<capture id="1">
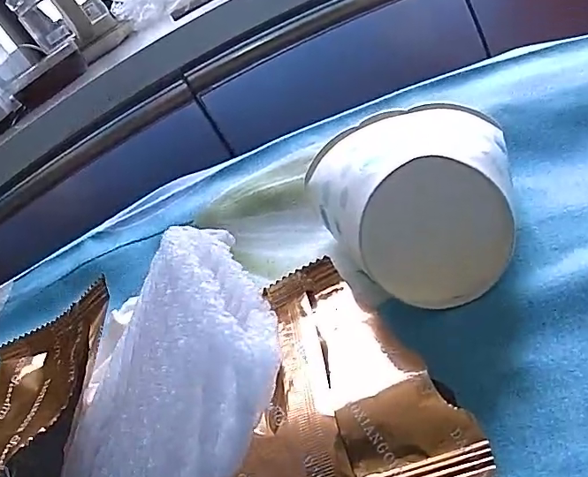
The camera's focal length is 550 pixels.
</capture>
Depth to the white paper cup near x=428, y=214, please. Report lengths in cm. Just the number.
16.1
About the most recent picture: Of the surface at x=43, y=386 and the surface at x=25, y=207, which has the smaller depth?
surface at x=43, y=386
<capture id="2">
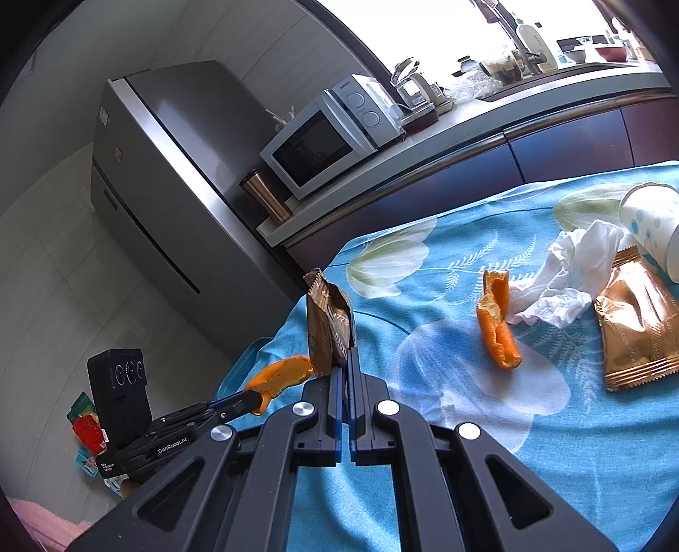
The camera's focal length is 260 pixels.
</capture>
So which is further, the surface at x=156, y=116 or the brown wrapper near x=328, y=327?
surface at x=156, y=116
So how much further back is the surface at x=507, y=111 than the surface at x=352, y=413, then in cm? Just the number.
26.0
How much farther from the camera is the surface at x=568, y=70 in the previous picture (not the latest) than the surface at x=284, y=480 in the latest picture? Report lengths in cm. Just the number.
19.9
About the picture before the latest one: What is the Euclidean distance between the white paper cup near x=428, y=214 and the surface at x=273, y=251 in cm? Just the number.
10.2
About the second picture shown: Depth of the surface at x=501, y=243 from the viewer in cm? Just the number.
23.0
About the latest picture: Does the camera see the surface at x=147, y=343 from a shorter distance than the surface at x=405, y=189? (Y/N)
N.
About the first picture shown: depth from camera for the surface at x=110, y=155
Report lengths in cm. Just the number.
57.9
